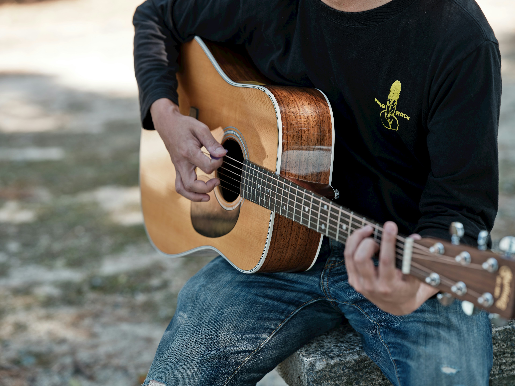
Before I do anything, I need to know how wide the guitar neck located at 305,206 is.
About 42 mm.
Can you estimate how far the guitar neck located at 305,206 is from the guitar body located at 261,142?
About 144 mm.
what is distance of the guitar neck located at 305,206 to the camera
About 917 mm.
